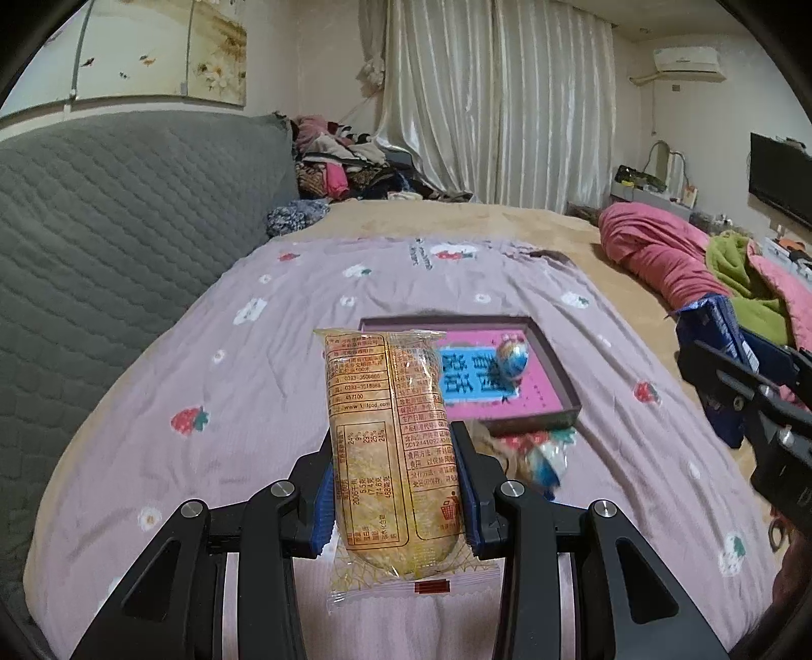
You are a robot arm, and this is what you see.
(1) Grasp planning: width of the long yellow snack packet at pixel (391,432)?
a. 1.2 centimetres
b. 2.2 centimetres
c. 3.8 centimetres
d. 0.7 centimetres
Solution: c
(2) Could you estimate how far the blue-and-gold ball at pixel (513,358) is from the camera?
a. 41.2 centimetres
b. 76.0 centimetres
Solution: a
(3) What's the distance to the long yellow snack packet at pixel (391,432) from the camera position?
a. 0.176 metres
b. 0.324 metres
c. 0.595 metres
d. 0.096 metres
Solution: d
